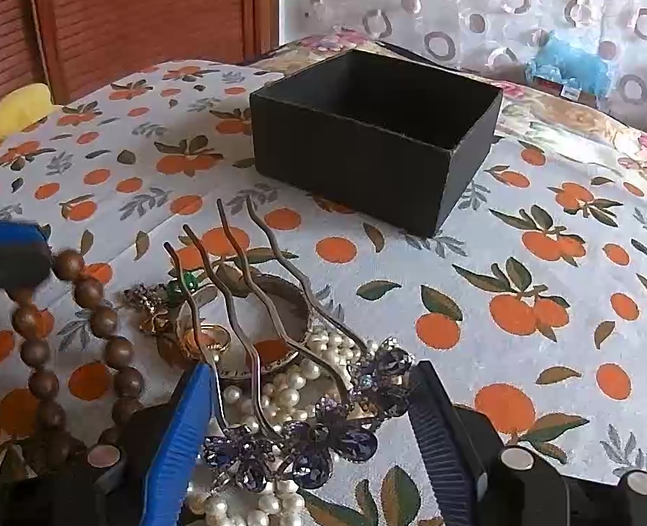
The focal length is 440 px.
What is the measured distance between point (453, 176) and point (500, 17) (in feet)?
6.315

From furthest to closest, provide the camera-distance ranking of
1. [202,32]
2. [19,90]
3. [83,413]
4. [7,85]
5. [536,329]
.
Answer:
[202,32] → [7,85] → [19,90] → [536,329] → [83,413]

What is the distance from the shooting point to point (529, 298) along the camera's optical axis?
213mm

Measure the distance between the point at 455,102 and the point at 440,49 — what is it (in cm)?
189.1

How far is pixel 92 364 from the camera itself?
17.5cm

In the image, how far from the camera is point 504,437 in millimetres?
158

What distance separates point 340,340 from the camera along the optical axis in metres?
0.174

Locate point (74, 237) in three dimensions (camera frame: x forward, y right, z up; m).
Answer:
(0.237, -0.150, 0.015)

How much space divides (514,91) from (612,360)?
124.2 cm

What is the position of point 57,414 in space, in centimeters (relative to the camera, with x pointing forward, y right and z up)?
(14.8, -10.6, -6.1)

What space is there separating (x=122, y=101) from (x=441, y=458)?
16.85 inches

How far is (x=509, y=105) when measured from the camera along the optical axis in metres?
1.142

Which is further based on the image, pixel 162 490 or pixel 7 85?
pixel 7 85

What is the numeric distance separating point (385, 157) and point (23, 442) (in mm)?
220

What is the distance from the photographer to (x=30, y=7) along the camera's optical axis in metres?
0.650

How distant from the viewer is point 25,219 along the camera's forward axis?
249 millimetres

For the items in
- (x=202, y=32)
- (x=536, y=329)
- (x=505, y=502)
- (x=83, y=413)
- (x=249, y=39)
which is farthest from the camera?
(x=249, y=39)

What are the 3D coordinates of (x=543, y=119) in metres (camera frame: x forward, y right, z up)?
(1.098, 0.623, 0.405)

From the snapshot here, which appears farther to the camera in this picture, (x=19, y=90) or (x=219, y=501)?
(x=19, y=90)

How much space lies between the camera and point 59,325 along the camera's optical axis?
189 millimetres

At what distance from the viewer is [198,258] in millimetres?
227

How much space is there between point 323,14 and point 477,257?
223.2 centimetres
